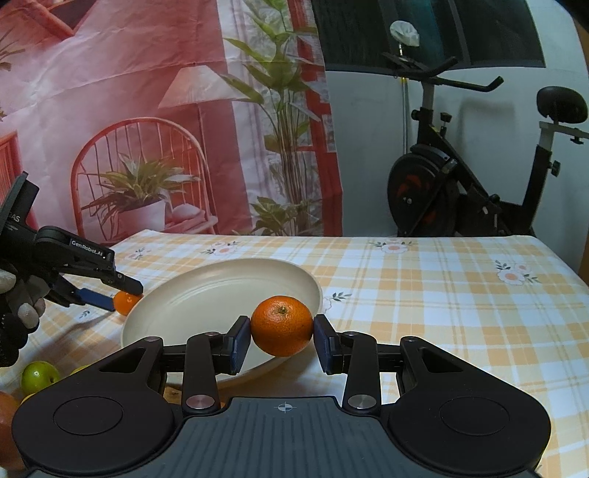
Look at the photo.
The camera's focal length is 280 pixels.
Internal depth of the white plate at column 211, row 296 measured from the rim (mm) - 21 mm
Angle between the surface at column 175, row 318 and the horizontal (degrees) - 4°
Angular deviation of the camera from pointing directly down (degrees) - 69°
